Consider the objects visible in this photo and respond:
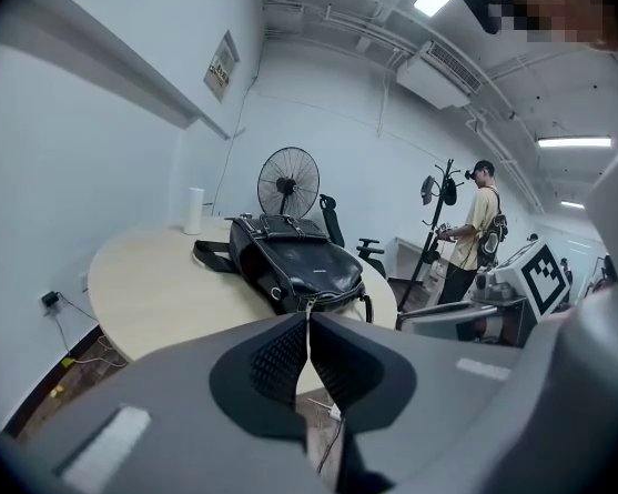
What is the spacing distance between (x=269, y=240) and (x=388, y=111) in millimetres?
2510

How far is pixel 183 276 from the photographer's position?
1.025ft

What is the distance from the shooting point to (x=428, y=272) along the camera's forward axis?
100.63 inches

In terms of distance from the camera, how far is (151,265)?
30.0 centimetres

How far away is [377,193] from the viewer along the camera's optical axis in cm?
198.8

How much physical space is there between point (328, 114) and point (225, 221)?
1786 millimetres

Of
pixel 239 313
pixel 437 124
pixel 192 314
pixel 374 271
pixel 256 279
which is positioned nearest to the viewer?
pixel 192 314

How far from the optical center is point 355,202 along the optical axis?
1979 mm

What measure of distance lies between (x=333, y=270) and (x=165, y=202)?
4.310 feet

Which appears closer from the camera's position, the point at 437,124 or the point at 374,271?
the point at 374,271

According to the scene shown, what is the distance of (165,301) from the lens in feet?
0.76

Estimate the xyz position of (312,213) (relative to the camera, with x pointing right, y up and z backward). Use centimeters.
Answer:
(3.9, 38.6, -190.9)

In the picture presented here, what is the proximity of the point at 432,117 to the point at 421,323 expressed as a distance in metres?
3.11

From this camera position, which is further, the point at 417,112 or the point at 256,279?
the point at 417,112

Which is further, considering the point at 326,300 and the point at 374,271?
the point at 374,271

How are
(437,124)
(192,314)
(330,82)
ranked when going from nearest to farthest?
(192,314)
(330,82)
(437,124)

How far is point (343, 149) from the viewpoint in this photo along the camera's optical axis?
177.7 cm

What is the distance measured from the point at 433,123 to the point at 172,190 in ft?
10.92

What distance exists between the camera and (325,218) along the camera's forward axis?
1.58 m

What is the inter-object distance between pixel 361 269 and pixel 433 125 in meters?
2.90

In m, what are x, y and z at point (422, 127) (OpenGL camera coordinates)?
(1.644, 1.693, -1.797)

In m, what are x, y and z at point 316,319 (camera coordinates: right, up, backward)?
(0.005, -0.047, -0.105)

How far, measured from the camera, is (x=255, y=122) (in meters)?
1.54
